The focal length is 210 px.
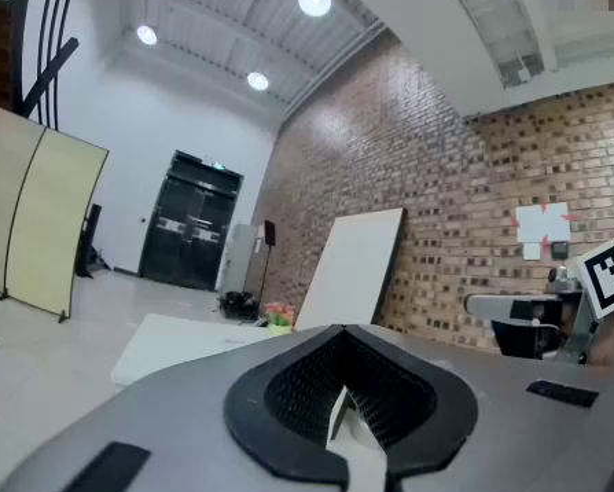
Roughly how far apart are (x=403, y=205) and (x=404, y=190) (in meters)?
0.143

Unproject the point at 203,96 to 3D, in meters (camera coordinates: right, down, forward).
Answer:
(-3.065, -4.083, 4.804)

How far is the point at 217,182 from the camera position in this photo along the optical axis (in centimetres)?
536.7

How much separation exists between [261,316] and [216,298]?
69.42 inches

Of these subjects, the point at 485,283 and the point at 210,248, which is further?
the point at 210,248

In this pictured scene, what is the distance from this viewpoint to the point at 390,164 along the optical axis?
5.910 feet

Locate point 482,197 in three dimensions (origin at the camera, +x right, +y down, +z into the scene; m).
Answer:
(1.130, -0.297, 1.027)

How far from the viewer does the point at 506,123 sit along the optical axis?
0.881m

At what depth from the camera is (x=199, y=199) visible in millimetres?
5187

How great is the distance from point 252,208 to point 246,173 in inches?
39.53

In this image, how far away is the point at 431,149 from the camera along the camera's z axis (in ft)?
4.663

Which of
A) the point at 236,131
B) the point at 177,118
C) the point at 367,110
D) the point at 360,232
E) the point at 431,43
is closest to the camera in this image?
the point at 431,43

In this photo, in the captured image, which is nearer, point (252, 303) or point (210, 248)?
point (252, 303)

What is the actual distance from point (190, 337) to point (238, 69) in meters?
6.817

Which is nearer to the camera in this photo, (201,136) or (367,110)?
(367,110)

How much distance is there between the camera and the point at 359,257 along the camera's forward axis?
67.52 inches

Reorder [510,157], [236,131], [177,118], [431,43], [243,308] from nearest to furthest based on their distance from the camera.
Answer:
1. [431,43]
2. [510,157]
3. [243,308]
4. [177,118]
5. [236,131]

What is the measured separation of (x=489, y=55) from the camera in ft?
2.188

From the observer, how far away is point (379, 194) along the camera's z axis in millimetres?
1855

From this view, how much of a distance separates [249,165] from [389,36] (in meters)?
4.720

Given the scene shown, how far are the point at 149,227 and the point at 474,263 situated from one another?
19.824ft

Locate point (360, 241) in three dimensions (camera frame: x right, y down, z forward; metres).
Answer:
(0.471, -0.039, 1.784)

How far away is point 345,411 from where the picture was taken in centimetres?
121.9
